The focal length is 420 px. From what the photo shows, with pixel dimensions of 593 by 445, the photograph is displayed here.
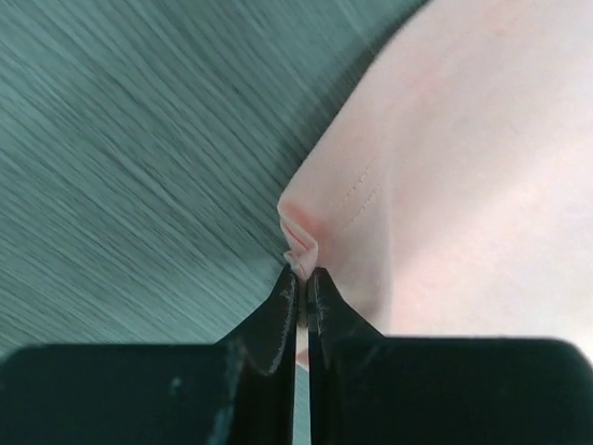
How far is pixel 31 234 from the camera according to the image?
13.9 cm

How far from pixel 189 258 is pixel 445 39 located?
0.116 m

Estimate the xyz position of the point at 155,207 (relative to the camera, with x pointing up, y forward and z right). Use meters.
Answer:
(0.005, 0.143, -0.047)

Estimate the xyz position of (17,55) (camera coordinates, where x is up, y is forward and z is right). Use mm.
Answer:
(47, 121, -78)

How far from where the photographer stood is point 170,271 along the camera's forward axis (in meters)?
0.153

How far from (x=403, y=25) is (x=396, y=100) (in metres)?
0.024

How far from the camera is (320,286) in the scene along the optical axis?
0.396 ft

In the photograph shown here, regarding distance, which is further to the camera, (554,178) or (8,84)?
(554,178)

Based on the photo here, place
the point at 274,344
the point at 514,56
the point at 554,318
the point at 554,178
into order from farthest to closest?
the point at 554,318
the point at 554,178
the point at 514,56
the point at 274,344

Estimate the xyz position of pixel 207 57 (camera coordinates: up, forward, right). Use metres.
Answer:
(0.050, 0.129, -0.027)

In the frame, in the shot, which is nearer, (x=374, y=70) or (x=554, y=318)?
(x=374, y=70)

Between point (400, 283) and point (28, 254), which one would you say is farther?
point (400, 283)

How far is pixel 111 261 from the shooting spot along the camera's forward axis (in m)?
0.147

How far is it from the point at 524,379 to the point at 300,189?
121mm

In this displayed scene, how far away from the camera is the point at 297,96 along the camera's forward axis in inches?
5.43

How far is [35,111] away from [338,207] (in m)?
0.100

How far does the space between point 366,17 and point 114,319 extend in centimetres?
13.6

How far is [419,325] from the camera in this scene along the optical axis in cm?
18.2

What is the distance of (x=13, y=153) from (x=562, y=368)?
14.8 cm

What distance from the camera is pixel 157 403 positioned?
0.103 ft

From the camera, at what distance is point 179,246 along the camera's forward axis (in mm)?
150

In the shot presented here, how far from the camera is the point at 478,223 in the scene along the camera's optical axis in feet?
0.550

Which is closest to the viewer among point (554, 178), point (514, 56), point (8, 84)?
point (8, 84)
